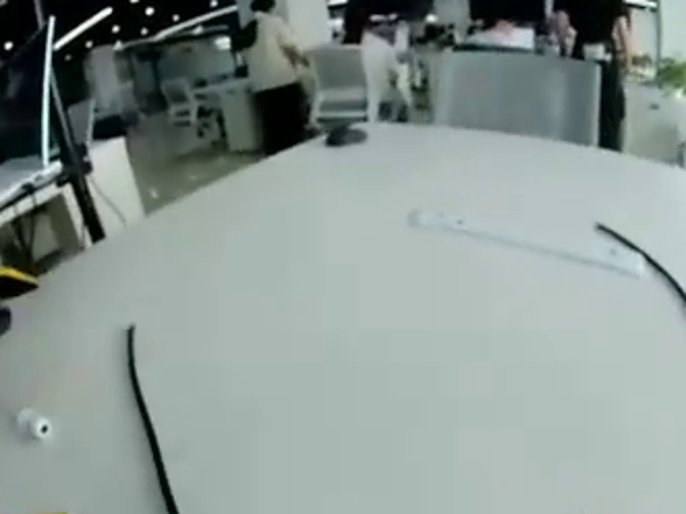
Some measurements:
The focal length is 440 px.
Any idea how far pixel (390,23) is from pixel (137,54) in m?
About 3.40 metres.
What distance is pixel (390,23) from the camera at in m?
Looks like 3.59 metres.
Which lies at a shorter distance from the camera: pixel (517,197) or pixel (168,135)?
That's pixel (517,197).
